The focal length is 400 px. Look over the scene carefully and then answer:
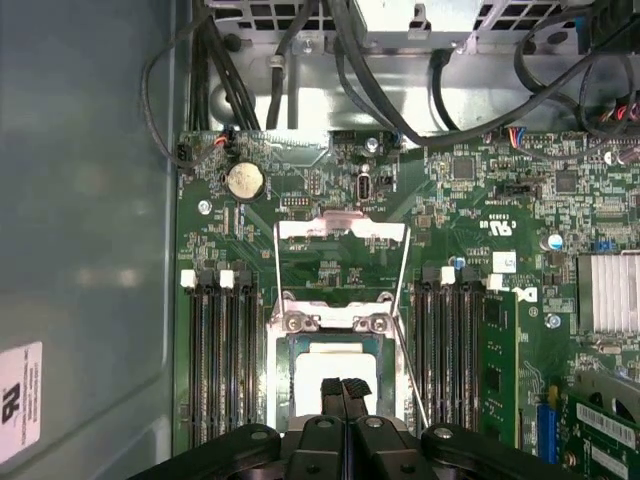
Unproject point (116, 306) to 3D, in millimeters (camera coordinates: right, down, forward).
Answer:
(-85, 26, 166)

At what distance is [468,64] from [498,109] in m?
0.033

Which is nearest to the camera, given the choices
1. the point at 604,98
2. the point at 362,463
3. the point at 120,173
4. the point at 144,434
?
the point at 362,463

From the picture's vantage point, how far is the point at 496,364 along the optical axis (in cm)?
19.8

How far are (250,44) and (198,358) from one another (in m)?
0.190

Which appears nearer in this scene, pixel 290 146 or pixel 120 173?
pixel 120 173

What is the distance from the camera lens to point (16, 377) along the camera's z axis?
0.112 meters

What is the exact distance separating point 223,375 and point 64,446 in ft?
0.305

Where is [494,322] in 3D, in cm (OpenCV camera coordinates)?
(9.0, 4.0, 20.0)

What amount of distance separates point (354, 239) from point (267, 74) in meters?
0.117

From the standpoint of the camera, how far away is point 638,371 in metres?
0.216

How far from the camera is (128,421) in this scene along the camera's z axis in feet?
0.573

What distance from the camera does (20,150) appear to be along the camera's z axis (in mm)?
113

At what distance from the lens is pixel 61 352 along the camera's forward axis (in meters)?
0.131

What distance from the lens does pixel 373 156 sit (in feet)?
0.738

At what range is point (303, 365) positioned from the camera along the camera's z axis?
212mm

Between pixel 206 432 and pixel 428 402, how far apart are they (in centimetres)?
12.3

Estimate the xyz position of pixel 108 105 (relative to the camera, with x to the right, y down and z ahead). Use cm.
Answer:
(-8.4, -5.6, 15.9)

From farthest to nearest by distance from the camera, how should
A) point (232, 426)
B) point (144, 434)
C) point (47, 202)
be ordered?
point (232, 426), point (144, 434), point (47, 202)

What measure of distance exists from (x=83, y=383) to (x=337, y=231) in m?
0.137

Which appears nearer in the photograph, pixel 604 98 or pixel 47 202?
pixel 47 202

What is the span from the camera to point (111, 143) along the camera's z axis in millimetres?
161
